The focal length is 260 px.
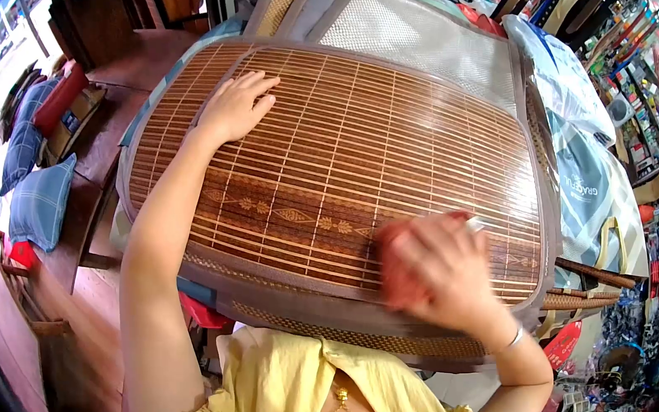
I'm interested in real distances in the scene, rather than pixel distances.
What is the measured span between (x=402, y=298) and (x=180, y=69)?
0.532m

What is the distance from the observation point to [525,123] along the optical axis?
1.341 feet

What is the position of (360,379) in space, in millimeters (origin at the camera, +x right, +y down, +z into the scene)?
(31, 188, 230)

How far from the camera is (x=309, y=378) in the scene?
225mm

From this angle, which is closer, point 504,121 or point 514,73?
point 504,121

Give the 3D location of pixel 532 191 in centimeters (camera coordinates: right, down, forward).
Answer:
(35.7, -2.1, 34.6)

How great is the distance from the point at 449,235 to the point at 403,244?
2.18 inches

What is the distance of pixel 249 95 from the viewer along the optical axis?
324 millimetres

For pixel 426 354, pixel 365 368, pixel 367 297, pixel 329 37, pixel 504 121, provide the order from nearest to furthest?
pixel 365 368
pixel 367 297
pixel 426 354
pixel 504 121
pixel 329 37

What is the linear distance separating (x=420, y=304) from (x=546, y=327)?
484 millimetres

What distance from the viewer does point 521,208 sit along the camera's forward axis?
333 millimetres

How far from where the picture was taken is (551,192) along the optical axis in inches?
15.03

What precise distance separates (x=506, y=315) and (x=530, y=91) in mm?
556

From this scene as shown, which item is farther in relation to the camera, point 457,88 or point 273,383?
point 457,88

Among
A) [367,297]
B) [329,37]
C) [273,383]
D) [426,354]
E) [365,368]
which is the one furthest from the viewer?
[329,37]

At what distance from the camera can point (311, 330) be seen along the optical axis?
0.353 m

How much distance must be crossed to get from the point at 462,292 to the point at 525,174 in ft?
0.906

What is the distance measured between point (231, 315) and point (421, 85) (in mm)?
516

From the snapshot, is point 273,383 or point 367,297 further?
point 367,297

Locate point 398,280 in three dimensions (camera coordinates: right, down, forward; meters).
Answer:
(0.073, 0.080, 0.258)

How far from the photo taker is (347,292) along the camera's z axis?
0.990 ft

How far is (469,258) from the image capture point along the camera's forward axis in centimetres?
25.3

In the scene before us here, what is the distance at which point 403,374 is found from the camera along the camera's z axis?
9.80 inches
